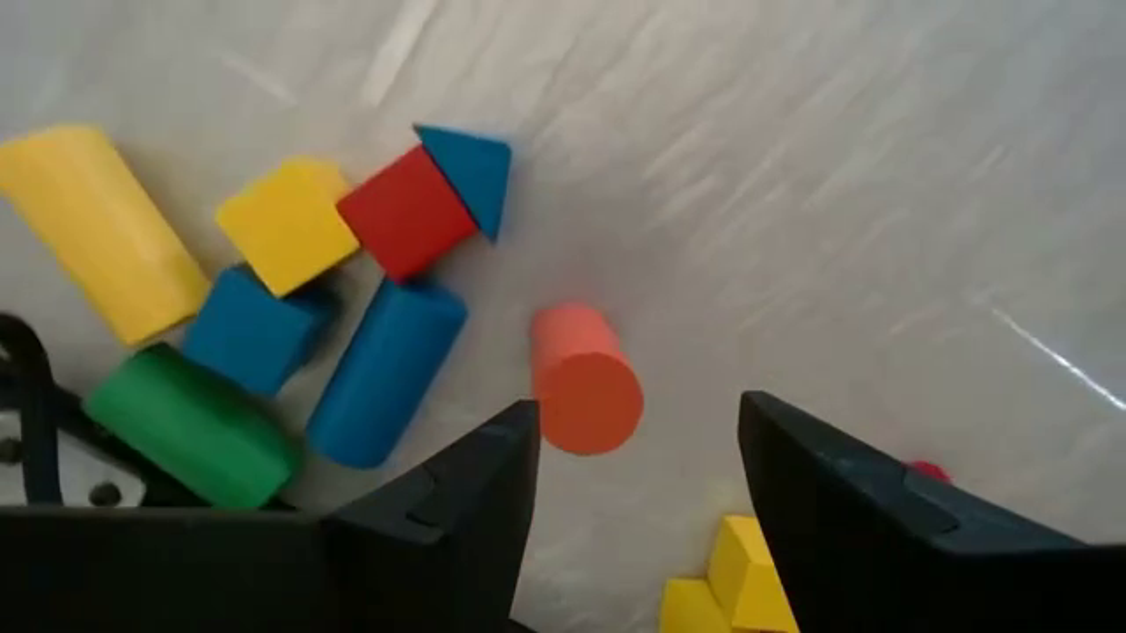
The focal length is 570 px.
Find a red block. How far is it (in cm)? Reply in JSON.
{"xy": [405, 213], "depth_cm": 15.9}
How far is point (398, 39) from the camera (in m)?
0.176
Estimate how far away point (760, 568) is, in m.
0.203
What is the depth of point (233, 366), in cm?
16.7
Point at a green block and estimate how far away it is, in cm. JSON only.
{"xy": [173, 410], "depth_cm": 17.3}
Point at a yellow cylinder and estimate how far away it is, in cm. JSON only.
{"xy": [76, 194], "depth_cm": 15.7}
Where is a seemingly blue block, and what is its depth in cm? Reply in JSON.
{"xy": [255, 331], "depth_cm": 16.5}
